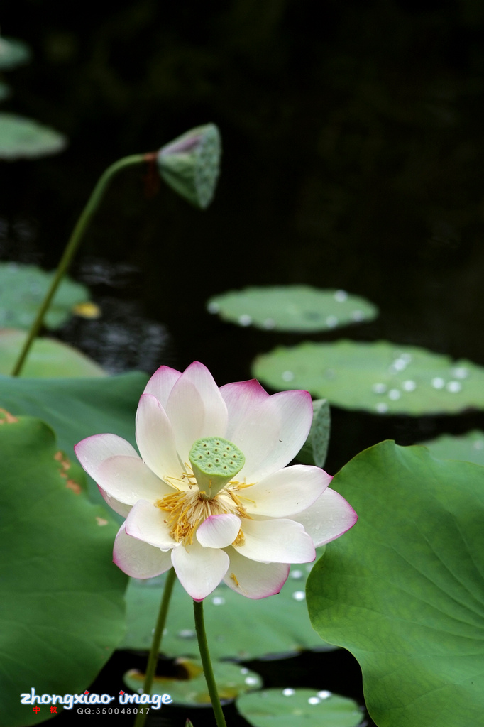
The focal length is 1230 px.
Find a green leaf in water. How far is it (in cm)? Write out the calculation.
Location: (221, 620)
Edge pixels: (127, 618), (309, 622)
Apparent span = √((309 - 127)² + (622 - 618)²) = 182 px
Real span ≈ 19.1 cm
Distance = focal length × real span / apparent span = 1230 × 19.1 / 182 = 129.1 cm
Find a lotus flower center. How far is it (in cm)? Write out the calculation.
Location: (209, 488)
Edge pixels: (177, 542), (232, 442)
Apparent span = √((232 - 177)² + (542 - 442)²) = 114 px
Real span ≈ 7.4 cm
Distance = focal length × real span / apparent span = 1230 × 7.4 / 114 = 79.8 cm
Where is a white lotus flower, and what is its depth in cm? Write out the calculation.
Location: (216, 484)
Edge pixels: (92, 436), (336, 537)
Apparent span = √((336 - 92)² + (537 - 436)²) = 264 px
Real span ≈ 17.3 cm
Distance = focal length × real span / apparent span = 1230 × 17.3 / 264 = 80.6 cm
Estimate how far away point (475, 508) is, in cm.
91.3
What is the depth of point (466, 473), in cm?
93.0
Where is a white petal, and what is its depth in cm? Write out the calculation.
Location: (195, 409)
Edge pixels: (187, 461), (200, 363)
Apparent span = √((200 - 187)² + (461 - 363)²) = 99 px
Real span ≈ 6.6 cm
Distance = focal length × real span / apparent span = 1230 × 6.6 / 99 = 82.0 cm
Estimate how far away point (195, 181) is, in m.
1.399
